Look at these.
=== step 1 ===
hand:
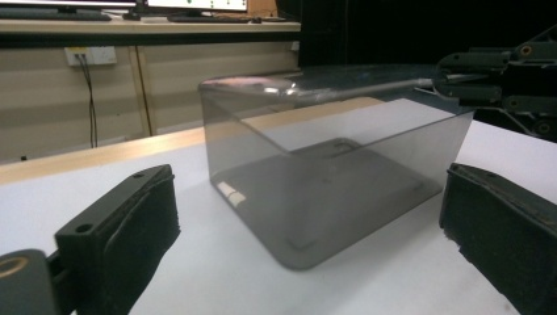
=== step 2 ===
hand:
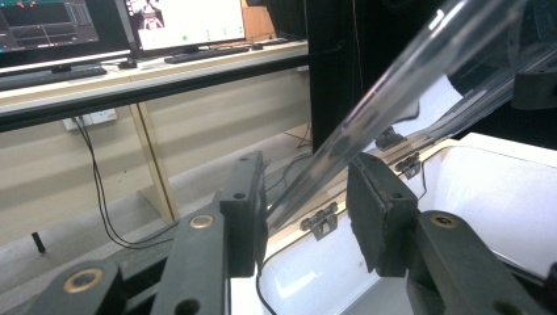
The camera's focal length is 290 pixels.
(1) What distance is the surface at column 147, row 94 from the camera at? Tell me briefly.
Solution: The surface at column 147, row 94 sits about 84.5 cm away.
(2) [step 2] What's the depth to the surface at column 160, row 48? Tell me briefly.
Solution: It's 143.0 cm away.
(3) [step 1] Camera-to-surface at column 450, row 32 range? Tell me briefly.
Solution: 115.2 cm or so.
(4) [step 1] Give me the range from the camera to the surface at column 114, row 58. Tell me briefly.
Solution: 119.5 cm, roughly.
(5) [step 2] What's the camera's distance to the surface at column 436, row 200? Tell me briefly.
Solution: The depth is 27.5 cm.
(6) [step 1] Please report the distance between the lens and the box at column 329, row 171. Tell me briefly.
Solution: Depth: 17.6 cm.
